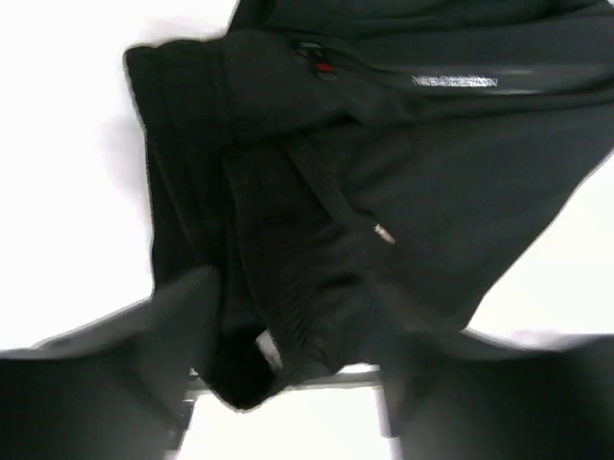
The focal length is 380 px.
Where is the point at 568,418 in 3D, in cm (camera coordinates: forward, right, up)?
(3.5, 2.5, -1.7)

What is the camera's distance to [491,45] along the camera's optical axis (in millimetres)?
176

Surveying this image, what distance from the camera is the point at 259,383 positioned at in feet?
0.759

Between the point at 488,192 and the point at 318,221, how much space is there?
0.348 ft

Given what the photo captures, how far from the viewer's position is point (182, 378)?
4.08 inches

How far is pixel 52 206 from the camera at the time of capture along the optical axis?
0.196 meters

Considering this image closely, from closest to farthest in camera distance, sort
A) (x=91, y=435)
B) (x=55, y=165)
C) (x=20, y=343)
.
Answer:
(x=91, y=435), (x=55, y=165), (x=20, y=343)

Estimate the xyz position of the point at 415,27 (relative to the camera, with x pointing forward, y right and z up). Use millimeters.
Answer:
(169, 53, 93)

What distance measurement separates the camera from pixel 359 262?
237 mm

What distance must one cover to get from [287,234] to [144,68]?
0.104 metres

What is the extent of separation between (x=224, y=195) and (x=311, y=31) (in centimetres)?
8.6

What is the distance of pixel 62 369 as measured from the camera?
0.052m

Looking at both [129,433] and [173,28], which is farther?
[173,28]

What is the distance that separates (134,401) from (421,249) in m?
0.208

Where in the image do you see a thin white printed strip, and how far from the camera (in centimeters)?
(456, 80), 18.0 centimeters

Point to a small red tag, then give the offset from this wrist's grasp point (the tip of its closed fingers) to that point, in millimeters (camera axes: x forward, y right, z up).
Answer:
(325, 67), offset (15, 17, 90)

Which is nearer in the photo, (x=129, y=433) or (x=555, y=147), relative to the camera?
(x=129, y=433)

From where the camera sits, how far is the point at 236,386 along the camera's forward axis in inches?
8.98

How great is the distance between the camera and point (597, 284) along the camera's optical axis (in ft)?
1.265
